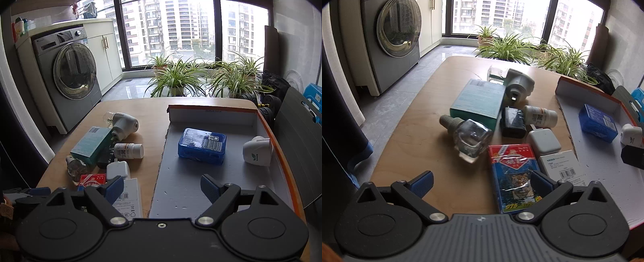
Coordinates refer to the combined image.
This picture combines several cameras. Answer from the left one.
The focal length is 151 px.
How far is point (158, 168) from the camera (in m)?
0.273
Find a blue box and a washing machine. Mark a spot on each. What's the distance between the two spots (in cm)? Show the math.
Blue box: at (201, 146), depth ~ 25.6 cm
Washing machine: at (68, 80), depth ~ 88.4 cm
Difference across the image ~ 88.6 cm
Depth difference = 88.4 - 25.6 = 62.8 cm
Straight-line distance = sqrt(difference across the image**2 + depth difference**2) = sqrt(88.6**2 + 62.8**2) = 108.6 cm
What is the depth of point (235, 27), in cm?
119.3
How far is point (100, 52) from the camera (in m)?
1.257
